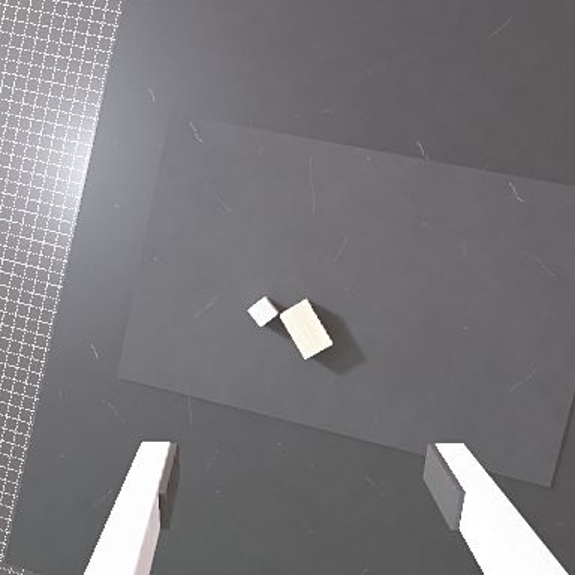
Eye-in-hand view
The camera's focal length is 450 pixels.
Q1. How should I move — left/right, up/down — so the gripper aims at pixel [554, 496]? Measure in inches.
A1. 10.1 in right / 8.2 in down.

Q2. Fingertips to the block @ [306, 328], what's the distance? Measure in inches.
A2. 10.5 in.

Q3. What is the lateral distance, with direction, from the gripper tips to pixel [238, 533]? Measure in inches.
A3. 1.0 in left.

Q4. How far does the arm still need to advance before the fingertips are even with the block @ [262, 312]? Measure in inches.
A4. 10.6 in.

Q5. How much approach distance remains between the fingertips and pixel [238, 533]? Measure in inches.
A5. 9.2 in.

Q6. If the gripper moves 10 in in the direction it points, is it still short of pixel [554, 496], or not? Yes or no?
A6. No.

